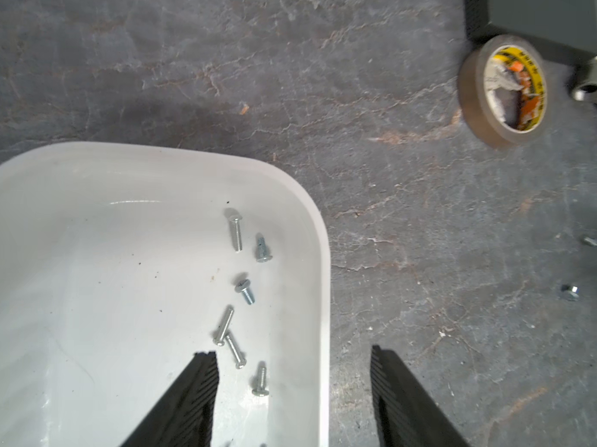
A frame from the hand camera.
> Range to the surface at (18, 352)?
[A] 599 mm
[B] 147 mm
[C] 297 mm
B
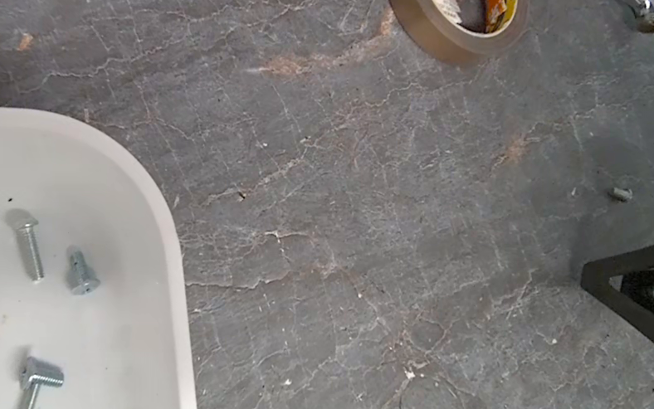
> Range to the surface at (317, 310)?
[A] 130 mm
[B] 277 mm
B
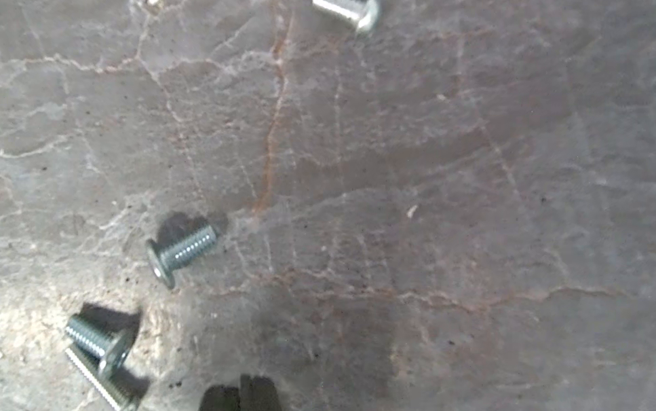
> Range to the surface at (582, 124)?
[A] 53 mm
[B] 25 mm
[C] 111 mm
C
